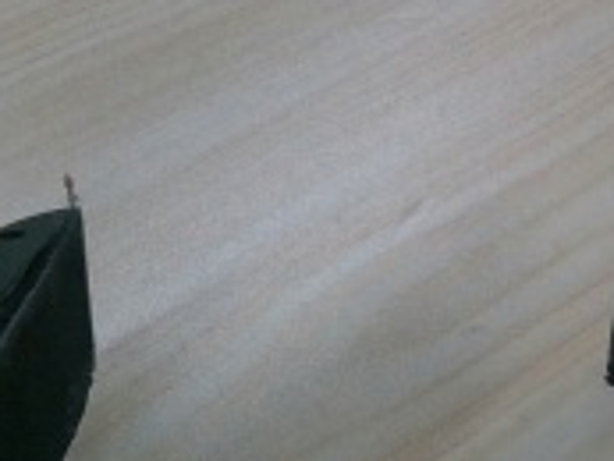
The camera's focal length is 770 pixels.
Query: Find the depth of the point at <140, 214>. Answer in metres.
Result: 0.128 m.
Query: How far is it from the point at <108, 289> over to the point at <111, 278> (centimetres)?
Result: 0.2 cm.
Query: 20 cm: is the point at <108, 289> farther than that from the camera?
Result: No.
